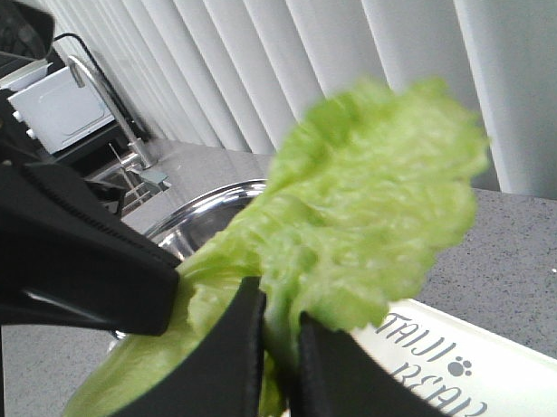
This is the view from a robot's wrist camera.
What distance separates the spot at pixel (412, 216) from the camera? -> 10.5 cm
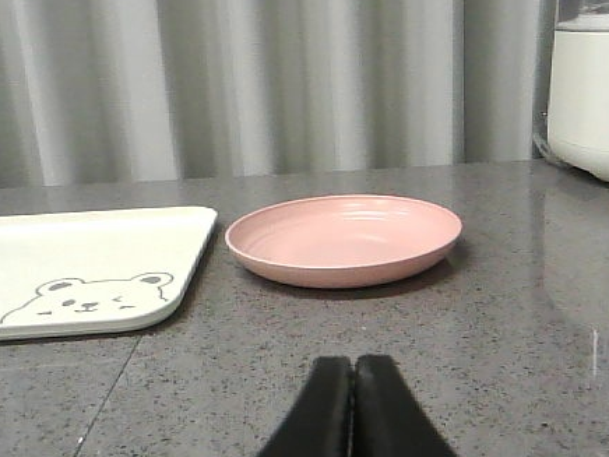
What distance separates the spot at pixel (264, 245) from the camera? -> 60.7 cm
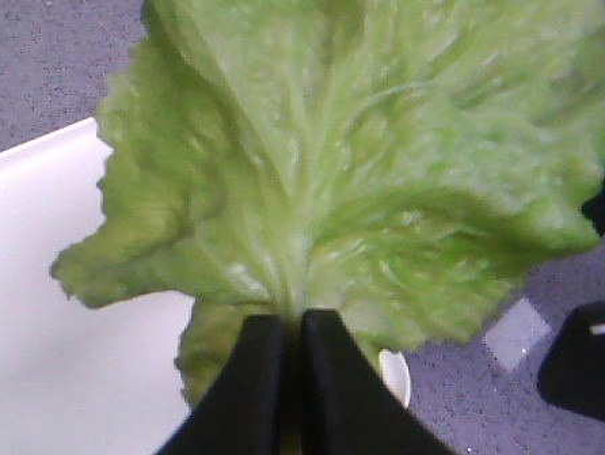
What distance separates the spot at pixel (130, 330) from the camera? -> 38.8 cm
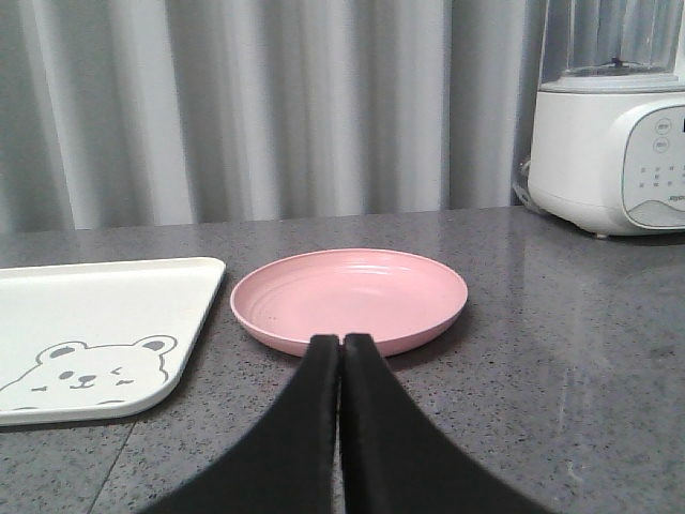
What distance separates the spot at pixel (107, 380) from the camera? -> 37.5 cm
